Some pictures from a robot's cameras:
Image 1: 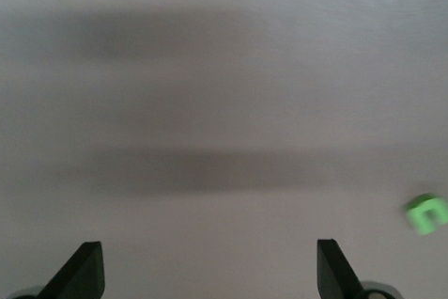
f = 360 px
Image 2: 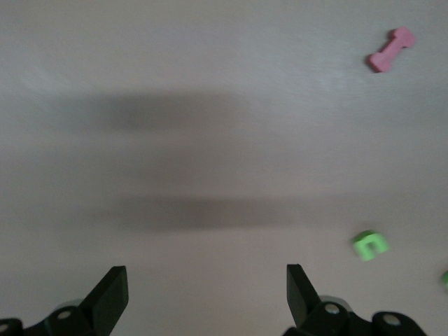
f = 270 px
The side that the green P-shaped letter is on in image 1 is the right.
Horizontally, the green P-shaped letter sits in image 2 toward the right.
